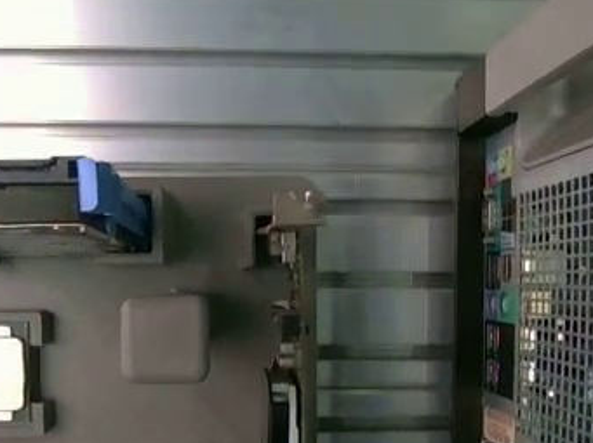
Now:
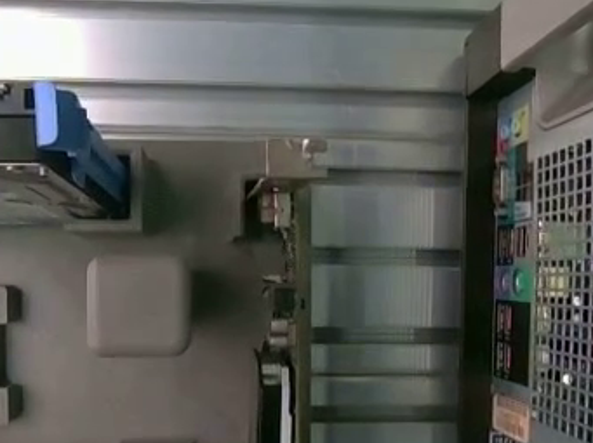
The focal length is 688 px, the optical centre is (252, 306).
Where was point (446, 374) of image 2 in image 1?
[441, 387]
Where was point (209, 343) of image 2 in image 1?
[224, 361]
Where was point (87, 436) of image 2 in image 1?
out of view
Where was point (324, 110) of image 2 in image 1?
[327, 146]
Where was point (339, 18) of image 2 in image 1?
[341, 62]
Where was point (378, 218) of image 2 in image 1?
[377, 244]
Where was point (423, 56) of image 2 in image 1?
[418, 96]
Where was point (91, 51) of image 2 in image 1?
[114, 96]
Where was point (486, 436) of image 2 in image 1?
out of view
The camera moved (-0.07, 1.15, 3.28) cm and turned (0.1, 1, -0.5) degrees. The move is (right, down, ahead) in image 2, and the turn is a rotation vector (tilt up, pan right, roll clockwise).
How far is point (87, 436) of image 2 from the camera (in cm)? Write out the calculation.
Same point in image 1: out of view, so can't triangulate
Depth by eye ≈ 33.3 cm
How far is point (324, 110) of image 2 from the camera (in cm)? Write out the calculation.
Same point in image 1: (327, 146)
Lens distortion: small
With the camera's turn undone = (327, 146) rotated by (-0.1, -1, 0.5) degrees = (316, 148)
Parallax in y = 148 - 110 = 38 px
Pixels from centre = 148 - 306 = -158 px
Depth = (focal length × move down - pixels from centre × move ahead) / parallax = (688 × 1.15 - (-158) × 3.28) / 38 = (791.2 - (-518.24)) / 38 = 1309.44 / 38 = 34.5 cm
